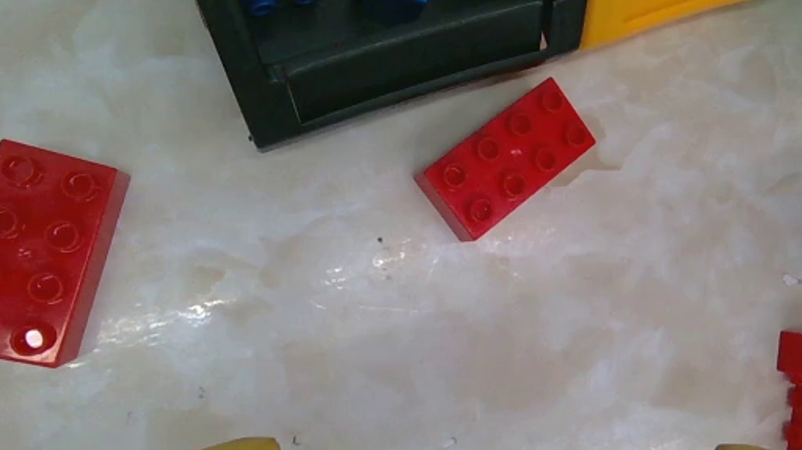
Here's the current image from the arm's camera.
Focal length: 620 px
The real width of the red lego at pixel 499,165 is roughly 31 mm.
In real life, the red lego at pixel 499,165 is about 66 mm long.
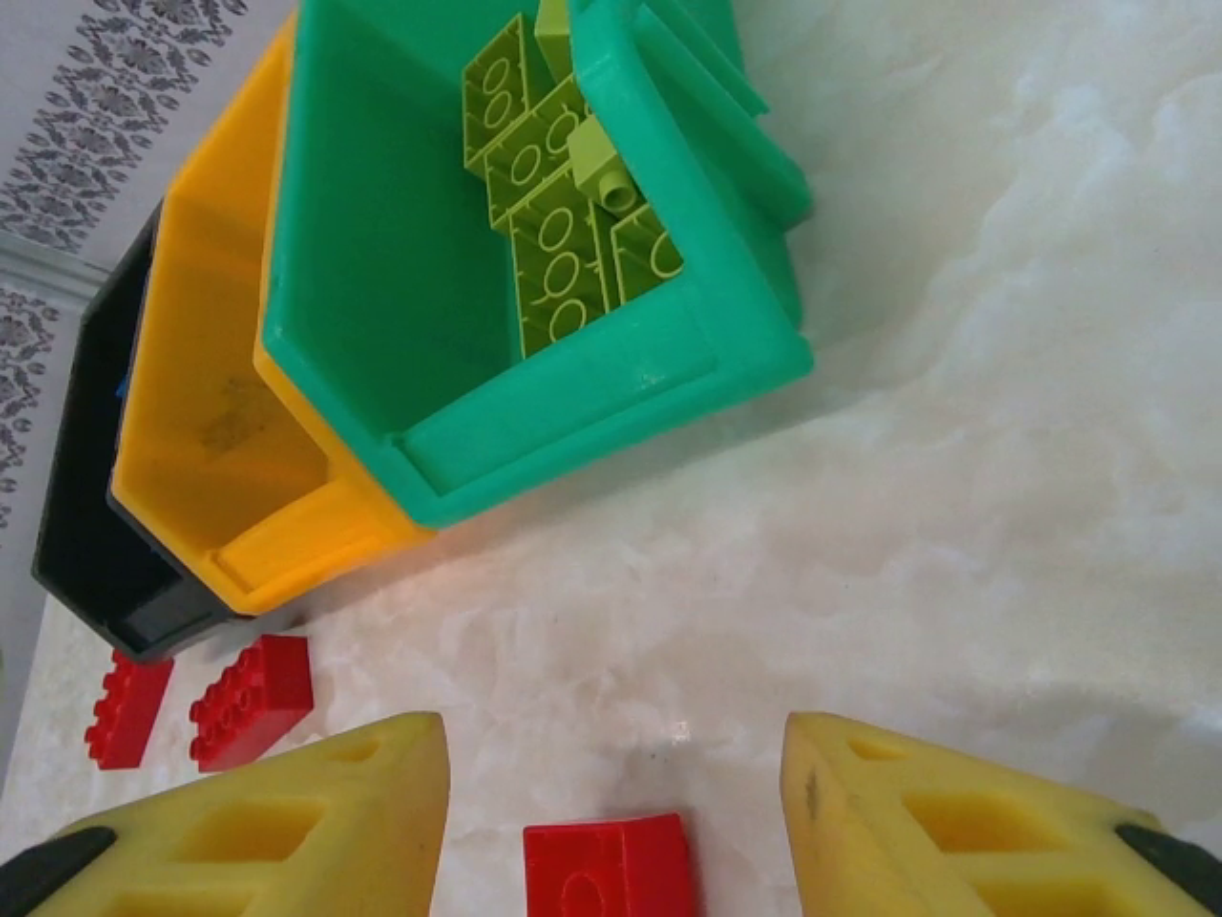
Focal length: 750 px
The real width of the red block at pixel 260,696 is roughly 36 mm.
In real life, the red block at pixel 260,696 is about 66 mm long.
